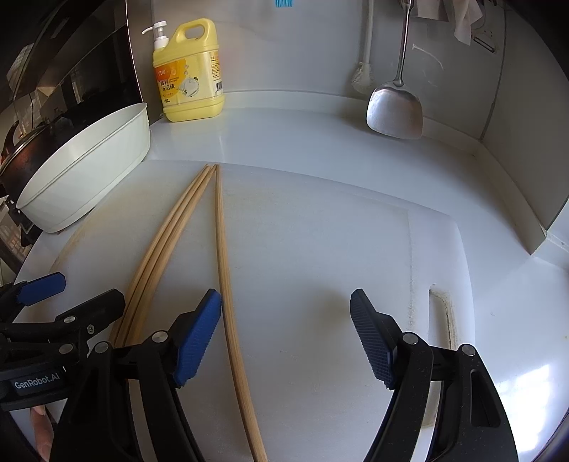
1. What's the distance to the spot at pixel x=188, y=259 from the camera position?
14.4 centimetres.
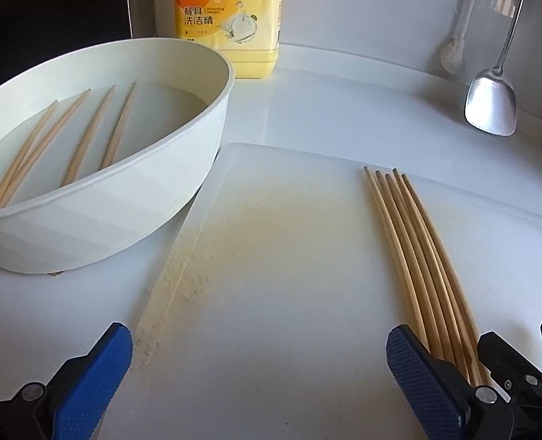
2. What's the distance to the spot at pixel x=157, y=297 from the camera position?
16.9 centimetres.
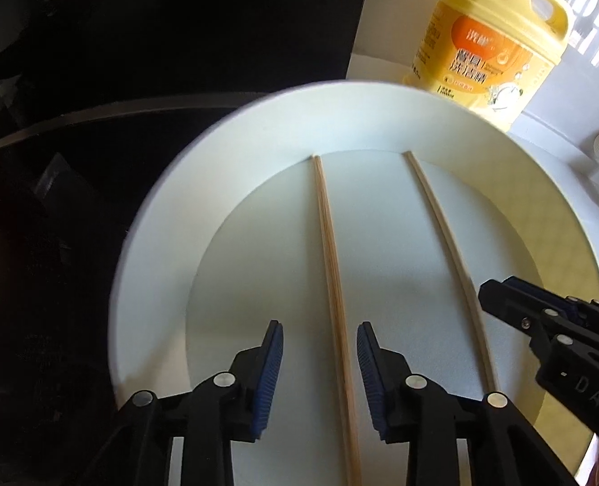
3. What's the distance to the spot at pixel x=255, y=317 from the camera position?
14.0 centimetres.
